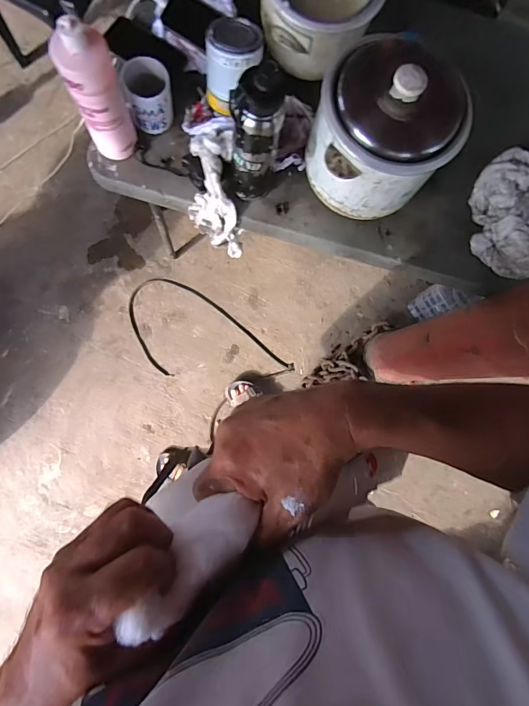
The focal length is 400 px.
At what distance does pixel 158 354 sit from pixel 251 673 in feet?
4.170

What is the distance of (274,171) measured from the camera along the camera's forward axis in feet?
2.579

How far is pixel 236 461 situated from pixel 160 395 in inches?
46.13

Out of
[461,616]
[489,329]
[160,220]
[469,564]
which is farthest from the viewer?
[160,220]

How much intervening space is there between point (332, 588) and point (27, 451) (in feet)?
4.627

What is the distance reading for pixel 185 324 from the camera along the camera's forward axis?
56.47 inches

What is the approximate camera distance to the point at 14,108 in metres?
1.424

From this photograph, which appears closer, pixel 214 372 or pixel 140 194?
pixel 140 194

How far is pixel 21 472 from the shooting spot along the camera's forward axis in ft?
4.379

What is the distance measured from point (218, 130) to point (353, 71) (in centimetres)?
24.5

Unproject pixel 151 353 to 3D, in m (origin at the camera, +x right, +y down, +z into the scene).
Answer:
(-0.402, 0.001, 1.403)

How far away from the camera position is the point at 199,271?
4.752 feet

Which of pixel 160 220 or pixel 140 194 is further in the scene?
pixel 160 220

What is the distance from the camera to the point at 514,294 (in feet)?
2.135

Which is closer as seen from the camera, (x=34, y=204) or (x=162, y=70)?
(x=162, y=70)

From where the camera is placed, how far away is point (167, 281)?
4.715 ft

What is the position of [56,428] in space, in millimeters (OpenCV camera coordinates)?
(-711, 259, 1349)

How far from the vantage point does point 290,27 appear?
0.682m

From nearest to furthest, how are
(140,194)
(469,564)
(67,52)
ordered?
(469,564) < (67,52) < (140,194)

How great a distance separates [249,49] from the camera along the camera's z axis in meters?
0.677

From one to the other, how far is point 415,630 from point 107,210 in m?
1.529

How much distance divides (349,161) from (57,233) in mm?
1177

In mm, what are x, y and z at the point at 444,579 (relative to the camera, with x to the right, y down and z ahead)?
(100, 125, 219)
